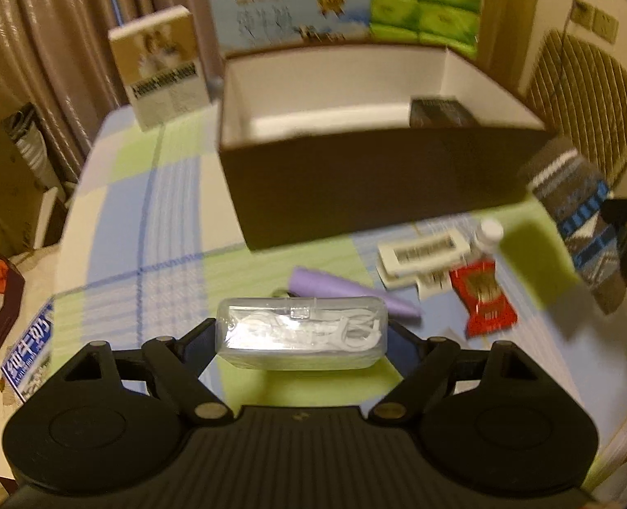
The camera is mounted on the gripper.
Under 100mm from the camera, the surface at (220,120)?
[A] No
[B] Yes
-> A
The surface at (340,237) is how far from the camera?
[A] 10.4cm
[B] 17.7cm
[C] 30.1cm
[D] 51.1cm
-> C
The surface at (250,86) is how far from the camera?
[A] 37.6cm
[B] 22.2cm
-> A
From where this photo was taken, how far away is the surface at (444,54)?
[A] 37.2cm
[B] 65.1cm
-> A
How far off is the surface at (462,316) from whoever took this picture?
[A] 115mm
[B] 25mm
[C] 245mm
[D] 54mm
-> C
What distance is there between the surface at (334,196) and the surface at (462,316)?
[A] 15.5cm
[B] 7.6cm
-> A
